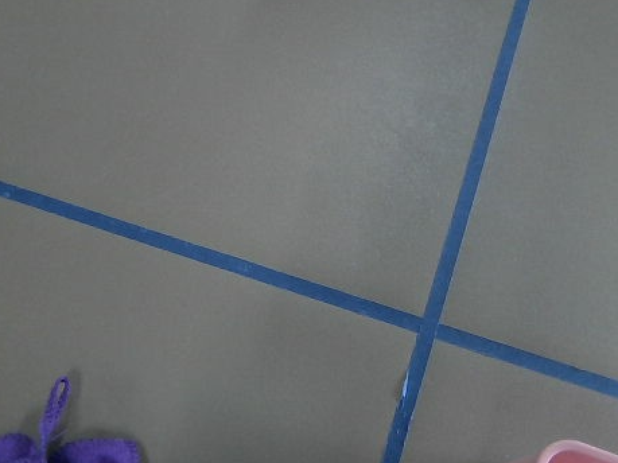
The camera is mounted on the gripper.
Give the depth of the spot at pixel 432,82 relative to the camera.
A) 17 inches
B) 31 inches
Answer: A
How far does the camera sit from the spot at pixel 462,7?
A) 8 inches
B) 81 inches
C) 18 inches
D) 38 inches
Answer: C
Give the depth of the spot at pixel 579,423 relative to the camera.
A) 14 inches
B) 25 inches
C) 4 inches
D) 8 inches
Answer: A
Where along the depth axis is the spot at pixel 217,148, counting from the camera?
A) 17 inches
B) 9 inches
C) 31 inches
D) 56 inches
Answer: A
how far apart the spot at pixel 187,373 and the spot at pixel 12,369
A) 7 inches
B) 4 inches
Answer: B
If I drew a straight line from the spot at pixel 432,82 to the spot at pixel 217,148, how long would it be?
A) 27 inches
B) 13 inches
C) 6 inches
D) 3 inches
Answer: C
